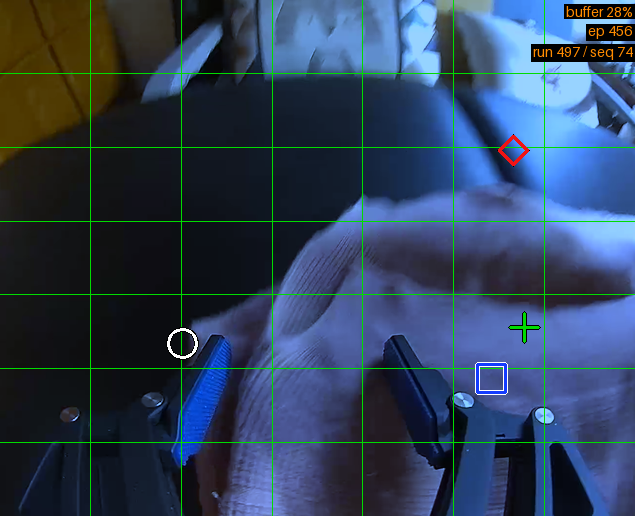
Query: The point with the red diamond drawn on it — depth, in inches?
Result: 9.6 inches, roughly.
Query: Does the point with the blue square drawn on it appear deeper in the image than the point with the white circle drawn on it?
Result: no
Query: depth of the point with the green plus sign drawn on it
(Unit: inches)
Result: Roughly 4.7 inches.
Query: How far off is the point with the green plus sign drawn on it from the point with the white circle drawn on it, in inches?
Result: Just about 7.3 inches.
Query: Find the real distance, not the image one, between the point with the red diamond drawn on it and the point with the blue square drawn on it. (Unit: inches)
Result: 9.8 inches
